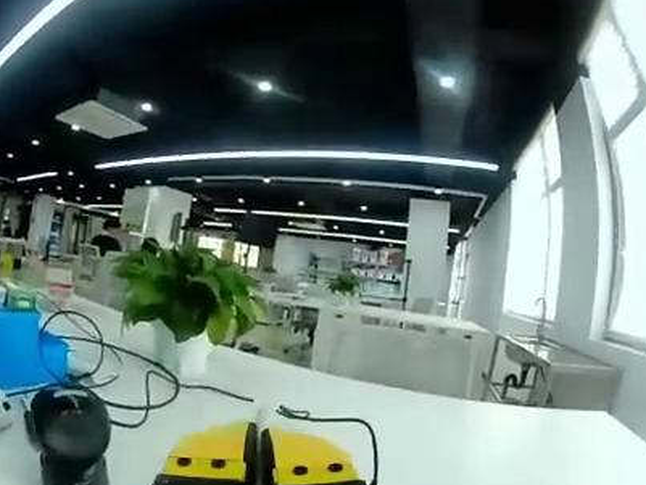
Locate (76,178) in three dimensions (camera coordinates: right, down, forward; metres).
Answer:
(-3.864, -1.107, 4.323)

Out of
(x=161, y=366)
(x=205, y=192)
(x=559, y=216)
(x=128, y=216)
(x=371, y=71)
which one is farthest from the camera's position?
(x=205, y=192)

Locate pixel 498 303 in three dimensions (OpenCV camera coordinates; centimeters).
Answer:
(225.9, 73.3, 388.6)

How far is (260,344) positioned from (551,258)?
3.354 metres

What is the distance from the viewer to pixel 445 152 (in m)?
3.940

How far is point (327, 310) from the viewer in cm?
311.6

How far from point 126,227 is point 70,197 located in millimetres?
1338

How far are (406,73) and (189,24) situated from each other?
6.192 feet

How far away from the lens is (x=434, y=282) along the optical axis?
477.3cm

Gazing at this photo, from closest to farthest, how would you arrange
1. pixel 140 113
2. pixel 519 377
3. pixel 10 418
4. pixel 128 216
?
1. pixel 10 418
2. pixel 519 377
3. pixel 140 113
4. pixel 128 216

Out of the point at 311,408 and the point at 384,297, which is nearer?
the point at 311,408

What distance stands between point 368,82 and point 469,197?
2.775 meters

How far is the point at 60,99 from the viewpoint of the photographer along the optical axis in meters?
3.008

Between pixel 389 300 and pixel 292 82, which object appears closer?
pixel 292 82

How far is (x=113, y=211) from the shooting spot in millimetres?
4375

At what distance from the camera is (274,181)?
15.602 feet

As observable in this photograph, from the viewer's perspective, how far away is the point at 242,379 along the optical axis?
2.529ft

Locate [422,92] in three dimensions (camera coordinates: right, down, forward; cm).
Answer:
(98.3, -141.8, 293.2)

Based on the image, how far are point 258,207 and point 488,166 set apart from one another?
10.483 feet

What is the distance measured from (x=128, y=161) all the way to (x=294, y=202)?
8.556ft

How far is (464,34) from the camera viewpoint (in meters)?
2.104

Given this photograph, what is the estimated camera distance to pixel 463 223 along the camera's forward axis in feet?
17.522

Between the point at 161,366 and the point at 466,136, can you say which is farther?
the point at 466,136
